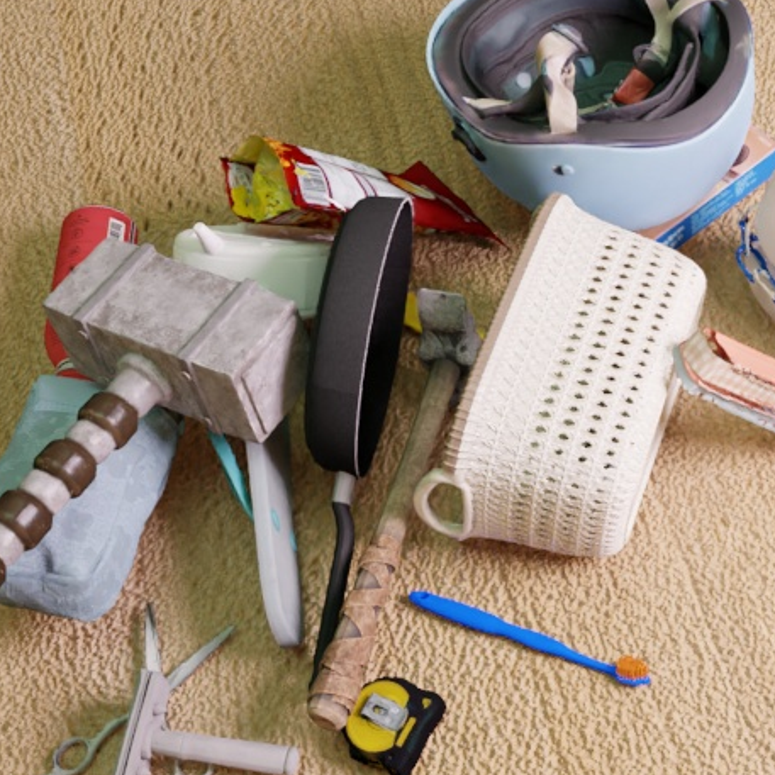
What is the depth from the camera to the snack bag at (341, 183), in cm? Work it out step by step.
Opposite edges: (225, 192), (481, 218)
Real span across the view ≈ 20.2 cm
Span in the image = √((481 - 225)² + (218 - 192)²) = 257 px
Focal length ≈ 1560 px
Distance from the camera = focal length × real span / span in the image = 1560 × 20.2 / 257 = 122.6 cm
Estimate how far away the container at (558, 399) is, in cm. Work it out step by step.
Opposite edges: (641, 234), (505, 541)
Real span across the view ≈ 23.5 cm
Span in the image = √((641 - 505)² + (541 - 234)²) = 336 px
Distance from the camera = focal length × real span / span in the image = 1560 × 23.5 / 336 = 109.1 cm
